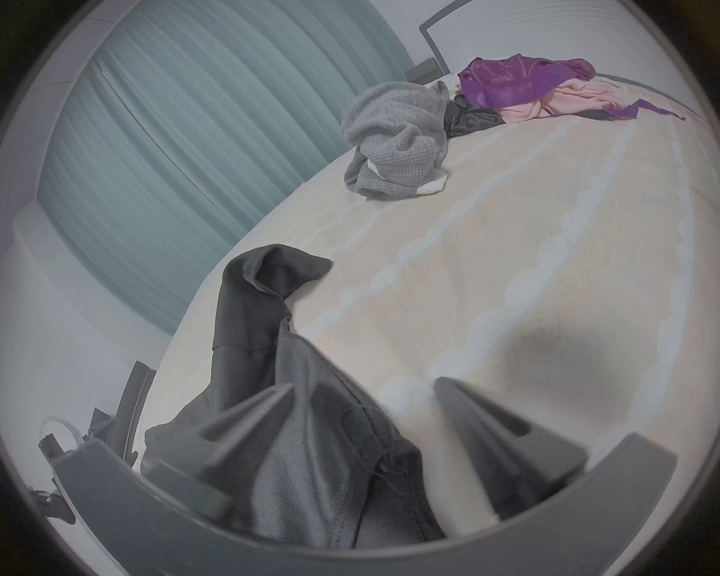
Input: Point x=293, y=166 — depth (mm)?
Output: 1112 mm
Input: How much distance separates the camera from point x=350, y=127 (mm)?
Output: 220 mm
Input: Check whether the distance from the camera to point x=498, y=267 exceeds 200 mm.
Output: Nope
Input: which one is more distant point x=362, y=149 or point x=378, y=126
Output: Point x=362, y=149
